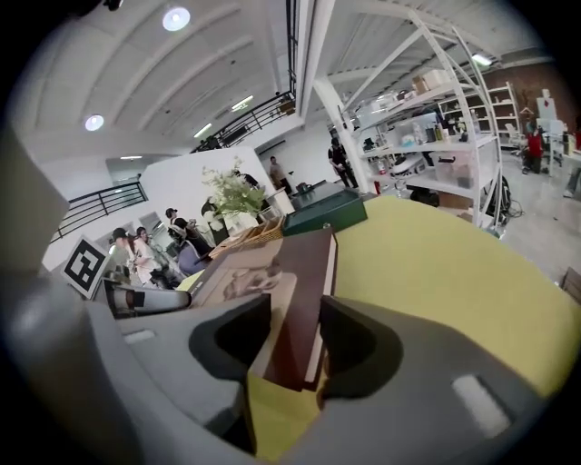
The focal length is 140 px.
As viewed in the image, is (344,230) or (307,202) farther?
(307,202)

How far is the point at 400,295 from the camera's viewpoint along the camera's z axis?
15.8 centimetres

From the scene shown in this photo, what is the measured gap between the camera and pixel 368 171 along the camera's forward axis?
2.283 metres

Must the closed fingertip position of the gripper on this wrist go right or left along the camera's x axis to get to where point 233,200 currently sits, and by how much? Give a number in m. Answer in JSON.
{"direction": "left", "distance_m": 0.180}

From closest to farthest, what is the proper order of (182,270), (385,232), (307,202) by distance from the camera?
(385,232), (182,270), (307,202)

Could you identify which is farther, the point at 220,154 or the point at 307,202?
the point at 307,202

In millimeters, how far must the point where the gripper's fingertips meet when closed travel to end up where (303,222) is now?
286

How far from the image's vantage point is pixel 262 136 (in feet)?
12.931

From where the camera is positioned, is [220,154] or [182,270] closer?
[182,270]

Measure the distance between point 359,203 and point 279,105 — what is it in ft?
18.254

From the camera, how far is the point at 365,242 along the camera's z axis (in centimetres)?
29.7

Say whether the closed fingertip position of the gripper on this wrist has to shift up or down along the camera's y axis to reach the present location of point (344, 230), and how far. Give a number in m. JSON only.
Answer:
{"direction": "up", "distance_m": 0.048}

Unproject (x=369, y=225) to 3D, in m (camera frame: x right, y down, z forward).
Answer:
(0.202, -0.007, 0.343)

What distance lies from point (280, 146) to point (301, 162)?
105.7 cm

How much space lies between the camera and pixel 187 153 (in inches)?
216.46

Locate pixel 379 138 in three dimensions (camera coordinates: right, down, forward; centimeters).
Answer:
(151.6, -160.4, 195.9)

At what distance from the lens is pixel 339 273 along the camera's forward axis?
257 millimetres

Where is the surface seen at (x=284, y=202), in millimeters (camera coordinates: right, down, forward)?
(-211, -596, 3062)

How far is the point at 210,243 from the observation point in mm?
3531

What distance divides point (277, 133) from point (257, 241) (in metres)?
4.769

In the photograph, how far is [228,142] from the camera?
14.102 feet

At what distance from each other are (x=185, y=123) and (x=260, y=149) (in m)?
4.313

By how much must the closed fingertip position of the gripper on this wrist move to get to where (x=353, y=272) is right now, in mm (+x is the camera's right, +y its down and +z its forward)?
(120, 31, 135)

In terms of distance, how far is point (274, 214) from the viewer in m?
0.454

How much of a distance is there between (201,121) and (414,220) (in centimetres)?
892.0

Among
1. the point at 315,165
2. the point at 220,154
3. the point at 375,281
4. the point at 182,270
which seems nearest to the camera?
the point at 375,281

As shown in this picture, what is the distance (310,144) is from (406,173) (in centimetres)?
474.8
